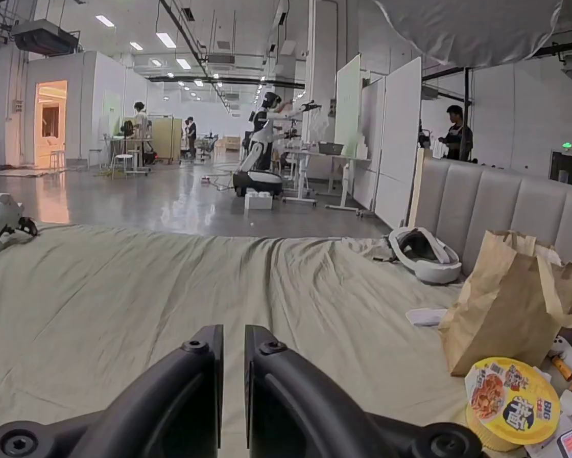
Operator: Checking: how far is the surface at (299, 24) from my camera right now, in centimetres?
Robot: about 587 cm
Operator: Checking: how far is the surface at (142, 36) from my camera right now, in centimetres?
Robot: about 570 cm
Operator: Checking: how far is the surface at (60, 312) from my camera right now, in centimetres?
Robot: about 43 cm
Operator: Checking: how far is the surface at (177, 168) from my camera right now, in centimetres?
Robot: about 615 cm
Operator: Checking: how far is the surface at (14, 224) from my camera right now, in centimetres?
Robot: about 68 cm
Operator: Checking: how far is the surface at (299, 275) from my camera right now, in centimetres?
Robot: about 78 cm
